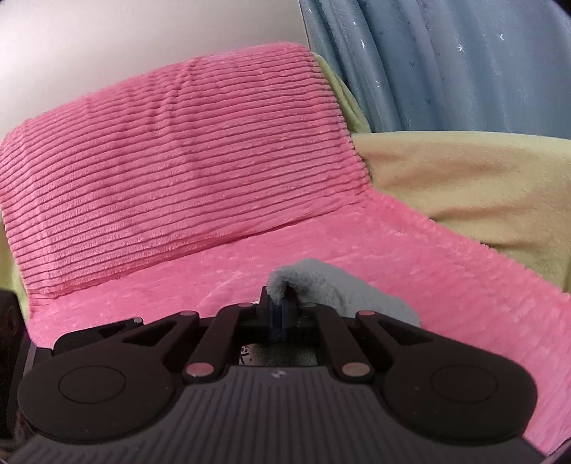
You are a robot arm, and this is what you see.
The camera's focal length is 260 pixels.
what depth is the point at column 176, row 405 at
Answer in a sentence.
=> The camera is 4.1 centimetres from the point at column 176, row 405.
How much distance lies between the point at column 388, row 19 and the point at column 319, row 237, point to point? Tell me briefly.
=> Close to 60.3 centimetres.
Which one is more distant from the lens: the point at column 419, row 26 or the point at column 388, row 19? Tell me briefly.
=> The point at column 388, row 19.
